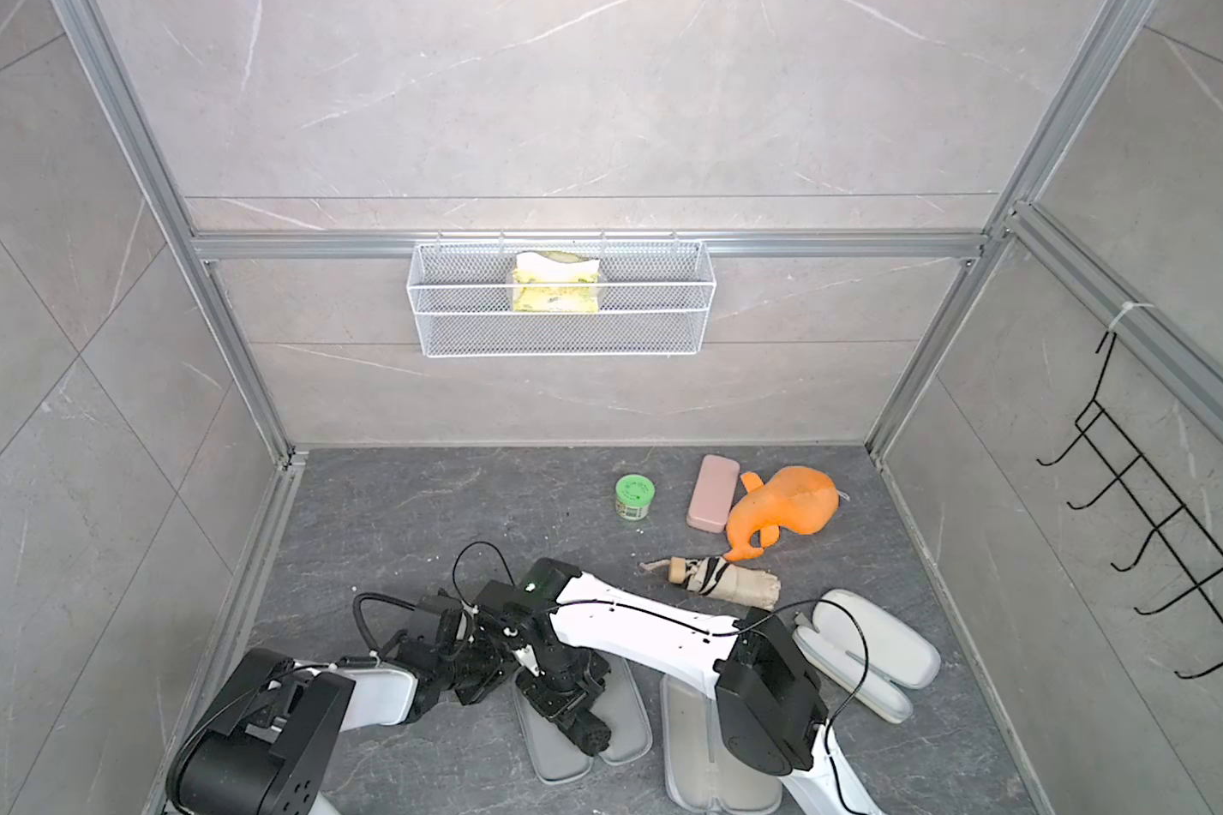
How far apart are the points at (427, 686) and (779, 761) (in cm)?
38.1
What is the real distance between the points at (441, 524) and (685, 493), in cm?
45.0
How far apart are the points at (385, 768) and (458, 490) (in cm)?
49.9
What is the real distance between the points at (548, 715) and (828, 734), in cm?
31.1
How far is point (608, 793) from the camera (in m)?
0.831
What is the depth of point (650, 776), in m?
0.842
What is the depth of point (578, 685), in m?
0.735
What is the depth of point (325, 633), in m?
0.979
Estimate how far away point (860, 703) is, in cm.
88.1
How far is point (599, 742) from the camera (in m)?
0.810
